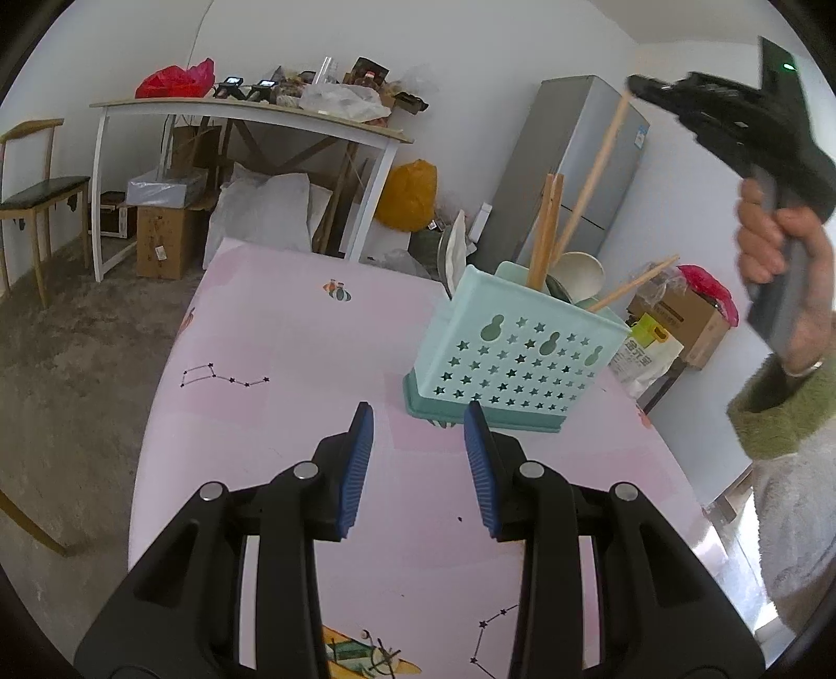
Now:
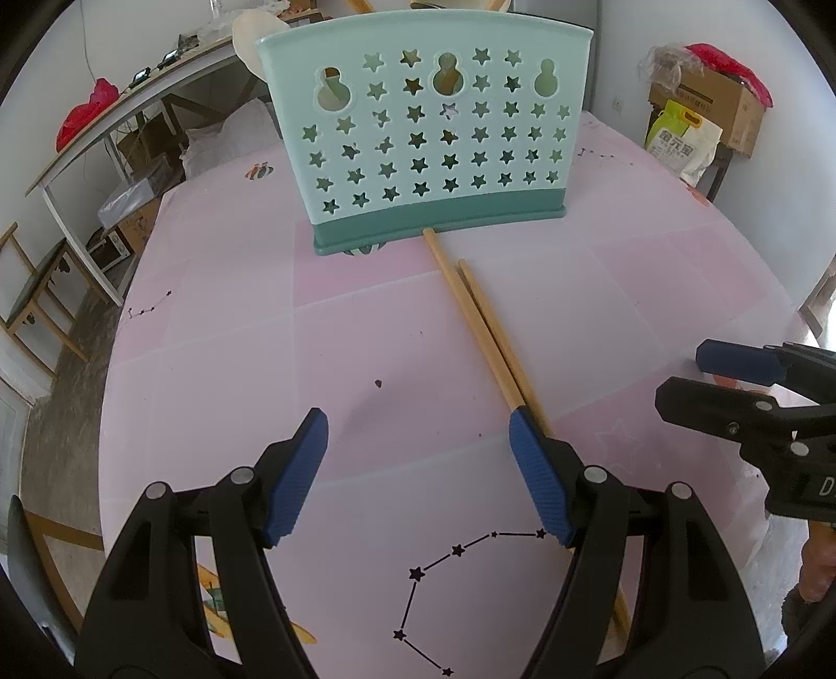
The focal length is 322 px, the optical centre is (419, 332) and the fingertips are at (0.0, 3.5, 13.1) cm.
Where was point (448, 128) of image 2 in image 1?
[530, 372]
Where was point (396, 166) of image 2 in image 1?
[491, 383]
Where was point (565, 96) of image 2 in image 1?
[596, 367]
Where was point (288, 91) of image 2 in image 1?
[470, 315]
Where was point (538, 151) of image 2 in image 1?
[565, 394]
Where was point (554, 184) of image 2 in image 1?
[562, 413]
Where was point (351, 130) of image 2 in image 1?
[484, 354]
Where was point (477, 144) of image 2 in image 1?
[538, 384]
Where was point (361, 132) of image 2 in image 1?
[488, 357]
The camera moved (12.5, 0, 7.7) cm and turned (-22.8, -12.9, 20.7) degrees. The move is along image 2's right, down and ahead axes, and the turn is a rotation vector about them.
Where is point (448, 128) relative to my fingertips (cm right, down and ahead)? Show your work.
In image 1: (530, 372)
Lens distortion: large, but it mostly cancels out here
Without the rotation = (530, 372) rotated by (22.8, 12.9, -20.7) degrees = (612, 175)
Shift in x = 612 - 448 = 164 px
Pixels from centre = 612 - 419 = 193 px
Depth = (focal length * move right - pixels from centre * move ahead) / shift = (322 * 12.5 - 193 * 7.7) / 164 = (4025 - 1486.1) / 164 = 2538.9 / 164 = 15.5 cm
Right of the camera ≈ 1.6 cm
Down from the camera ≈ -11.5 cm
From the fingertips = (right, down, depth) - fingertips = (1.6, -11.5, 15.5) - (0.0, 3.5, 13.1) = (1.6, -15.0, 2.4) cm
Between the fingers? no
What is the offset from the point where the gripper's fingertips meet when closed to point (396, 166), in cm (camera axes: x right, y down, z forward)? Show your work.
In image 1: (491, 383)
Lens distortion: large, but it mostly cancels out here
Without the rotation = (491, 383) rotated by (22.8, 12.9, -20.7) degrees = (567, 207)
Shift in x = 567 - 396 = 171 px
Pixels from centre = 567 - 419 = 148 px
Depth = (focal length * move right - pixels from centre * move ahead) / shift = (322 * 12.5 - 148 * 7.7) / 171 = (4025 - 1139.6) / 171 = 2885.4 / 171 = 16.9 cm
Right of the camera ≈ -1.4 cm
Down from the camera ≈ -9.7 cm
From the fingertips = (right, down, depth) - fingertips = (-1.4, -9.7, 16.9) - (0.0, 3.5, 13.1) = (-1.4, -13.2, 3.8) cm
Between the fingers? no
